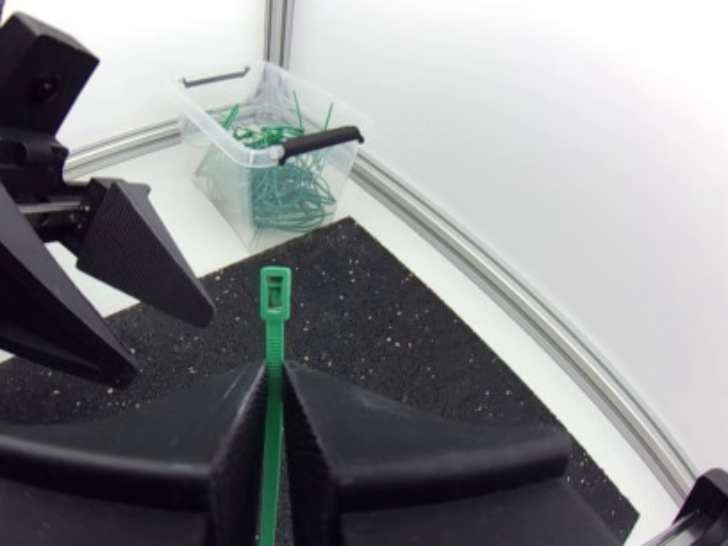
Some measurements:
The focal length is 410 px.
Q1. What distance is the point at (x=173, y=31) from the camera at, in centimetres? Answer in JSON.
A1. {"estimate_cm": 56.6}

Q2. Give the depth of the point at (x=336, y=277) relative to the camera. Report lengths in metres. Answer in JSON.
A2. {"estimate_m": 0.512}

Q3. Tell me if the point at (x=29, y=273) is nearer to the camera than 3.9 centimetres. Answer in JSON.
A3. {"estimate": false}

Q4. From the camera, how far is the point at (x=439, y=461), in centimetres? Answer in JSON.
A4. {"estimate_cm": 4.1}

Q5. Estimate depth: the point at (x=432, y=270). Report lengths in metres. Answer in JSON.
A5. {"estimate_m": 0.574}

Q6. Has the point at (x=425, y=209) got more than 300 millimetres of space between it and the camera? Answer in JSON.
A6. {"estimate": true}

